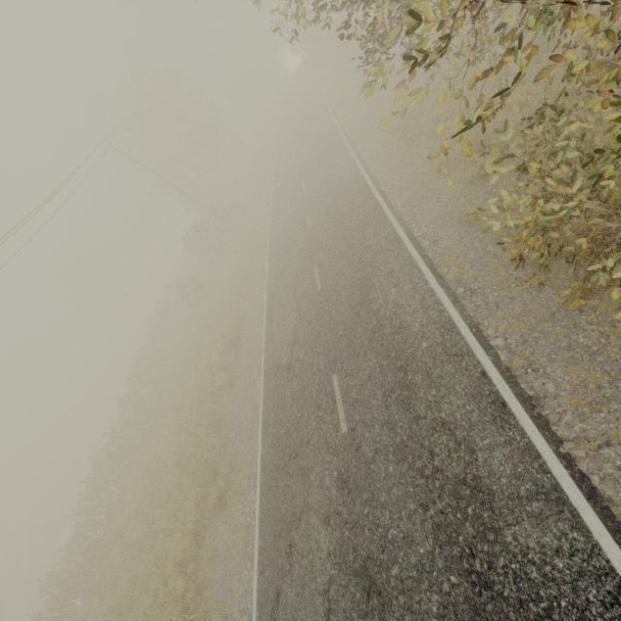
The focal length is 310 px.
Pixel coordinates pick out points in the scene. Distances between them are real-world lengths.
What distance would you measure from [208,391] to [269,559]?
31.7 ft

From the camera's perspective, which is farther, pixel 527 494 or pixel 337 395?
pixel 337 395

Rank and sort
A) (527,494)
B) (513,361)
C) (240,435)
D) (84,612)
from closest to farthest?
(527,494) < (513,361) < (240,435) < (84,612)

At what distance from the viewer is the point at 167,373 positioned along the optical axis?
22479 millimetres

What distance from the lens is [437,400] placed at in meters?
6.45

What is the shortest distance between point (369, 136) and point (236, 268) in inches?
496

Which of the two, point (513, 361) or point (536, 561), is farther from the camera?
point (513, 361)

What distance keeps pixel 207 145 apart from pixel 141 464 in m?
28.8

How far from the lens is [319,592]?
6.23 metres

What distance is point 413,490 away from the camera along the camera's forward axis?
5.86m

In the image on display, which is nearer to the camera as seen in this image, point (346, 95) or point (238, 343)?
point (238, 343)

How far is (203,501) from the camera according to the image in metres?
11.5

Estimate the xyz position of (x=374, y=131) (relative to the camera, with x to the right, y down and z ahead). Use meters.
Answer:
(3.42, -9.54, 16.73)

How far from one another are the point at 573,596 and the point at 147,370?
26.4 metres

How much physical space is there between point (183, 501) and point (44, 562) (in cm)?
2309

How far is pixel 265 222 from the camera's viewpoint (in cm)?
2367

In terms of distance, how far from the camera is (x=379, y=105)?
18.2 meters

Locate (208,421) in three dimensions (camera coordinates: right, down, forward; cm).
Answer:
(-418, 454, 1281)

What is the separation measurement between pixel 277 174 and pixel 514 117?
22.1m

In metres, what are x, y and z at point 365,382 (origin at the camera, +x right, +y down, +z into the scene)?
(1.42, 1.85, 8.05)

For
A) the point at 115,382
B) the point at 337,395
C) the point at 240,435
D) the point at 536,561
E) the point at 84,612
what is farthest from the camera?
the point at 115,382
